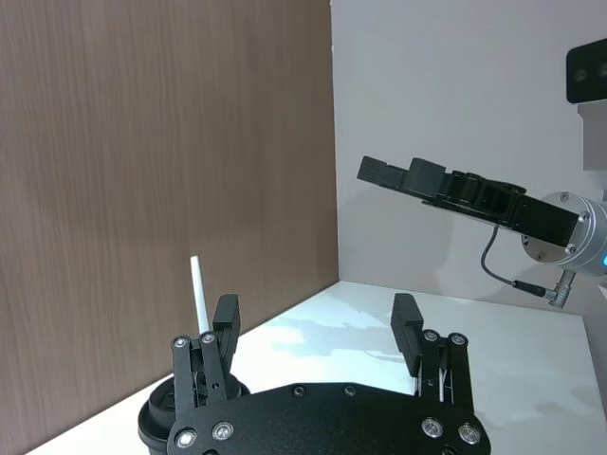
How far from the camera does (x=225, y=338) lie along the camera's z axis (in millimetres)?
160

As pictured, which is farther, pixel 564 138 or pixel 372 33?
pixel 372 33

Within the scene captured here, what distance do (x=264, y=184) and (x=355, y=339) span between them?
0.313m

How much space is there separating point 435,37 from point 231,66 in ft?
1.287

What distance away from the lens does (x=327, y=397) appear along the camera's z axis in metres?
0.119

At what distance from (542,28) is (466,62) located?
12.0cm

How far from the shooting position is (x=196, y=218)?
54.9 cm

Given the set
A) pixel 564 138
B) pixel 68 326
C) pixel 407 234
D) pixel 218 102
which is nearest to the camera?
pixel 68 326

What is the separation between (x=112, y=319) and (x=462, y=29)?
0.735 m

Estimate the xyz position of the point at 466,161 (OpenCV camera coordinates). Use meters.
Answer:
(0.313, -0.129, 0.710)

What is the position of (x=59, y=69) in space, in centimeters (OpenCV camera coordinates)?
(-25.2, -16.6, 38.3)

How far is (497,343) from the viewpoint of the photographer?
23.85 inches

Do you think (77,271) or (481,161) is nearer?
(77,271)

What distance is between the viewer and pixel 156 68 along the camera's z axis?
1.550 ft

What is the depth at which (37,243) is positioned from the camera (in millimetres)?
379

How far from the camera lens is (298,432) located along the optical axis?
109mm

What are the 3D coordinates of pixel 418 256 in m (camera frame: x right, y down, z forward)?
(0.251, 0.059, 0.807)

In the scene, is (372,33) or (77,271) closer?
(77,271)

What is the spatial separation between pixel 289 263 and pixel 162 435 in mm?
507

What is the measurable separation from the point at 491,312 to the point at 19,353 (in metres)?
0.755

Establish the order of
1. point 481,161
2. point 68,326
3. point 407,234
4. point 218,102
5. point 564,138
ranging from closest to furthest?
point 68,326 < point 218,102 < point 564,138 < point 481,161 < point 407,234

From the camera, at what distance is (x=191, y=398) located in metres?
0.139

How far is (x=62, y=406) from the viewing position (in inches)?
16.20
